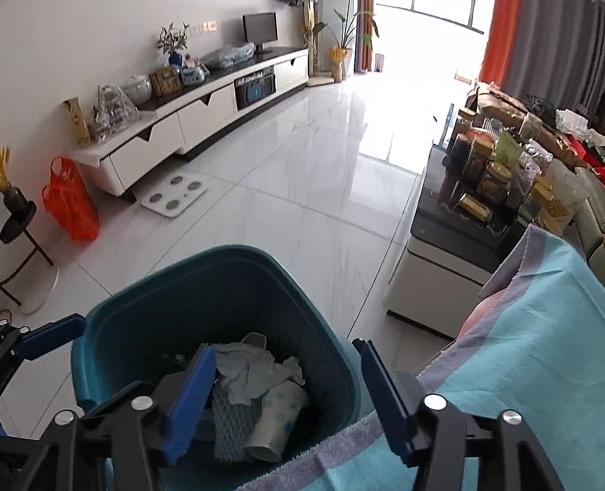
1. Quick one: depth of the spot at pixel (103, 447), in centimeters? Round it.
Estimated at 5 cm.
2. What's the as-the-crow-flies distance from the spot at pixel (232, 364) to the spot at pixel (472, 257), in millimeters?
Straight line: 586 mm.
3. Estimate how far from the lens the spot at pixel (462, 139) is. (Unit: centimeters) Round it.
I'd estimate 83 cm.
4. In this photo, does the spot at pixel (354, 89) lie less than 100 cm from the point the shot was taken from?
no
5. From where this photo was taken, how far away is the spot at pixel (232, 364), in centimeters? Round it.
The depth is 26 cm.
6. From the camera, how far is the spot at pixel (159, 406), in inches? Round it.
That's 3 in.
